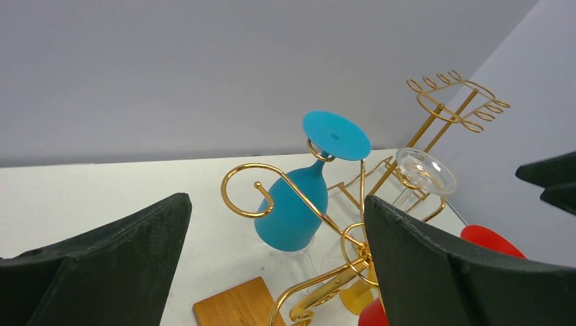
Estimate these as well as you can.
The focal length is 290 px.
Depth to the spot at pixel 372,100, please. Reply in plain English.
The spot at pixel 372,100 lies at roughly 771 millimeters from the camera.
How far is the spot at pixel 387,200 from where the picture was taken? Reply in plain English.
Relative to the camera, the spot at pixel 387,200 sits at a depth of 811 millimeters.
What's the distance from my viewpoint to the spot at pixel 382,108? Reply in plain English.
From the viewpoint of this photo, the spot at pixel 382,108 is 819 millimeters away.
Give an estimate of the distance between the spot at pixel 529,160 and the spot at pixel 395,143. Reply in plain English.
The actual distance between the spot at pixel 529,160 and the spot at pixel 395,143 is close to 363 millimeters.
Depth reading at the spot at pixel 395,143? Reply in plain English.
The distance between the lens and the spot at pixel 395,143 is 1002 millimeters.
